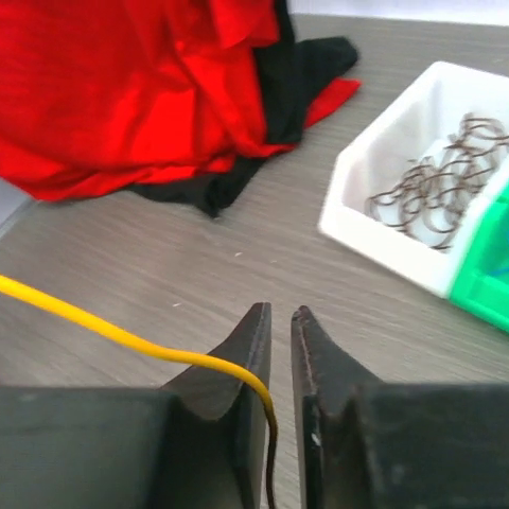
How long is the white bin @ (454, 90) in reality?
About 187 mm
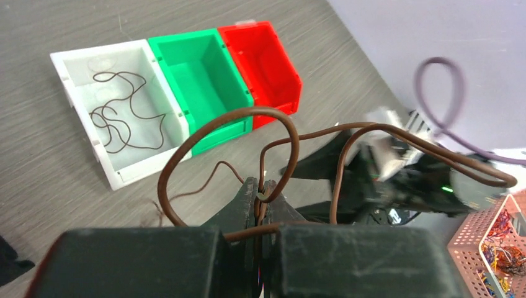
How long is the white plastic tray @ (110, 57) in reality?
About 184 mm
